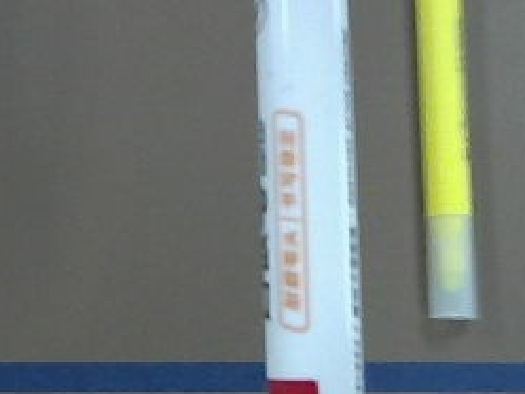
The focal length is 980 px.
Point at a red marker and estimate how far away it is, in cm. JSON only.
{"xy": [316, 354], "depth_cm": 13.9}
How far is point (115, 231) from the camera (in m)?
0.357
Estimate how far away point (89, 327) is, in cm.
35.0
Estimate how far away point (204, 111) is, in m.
0.367
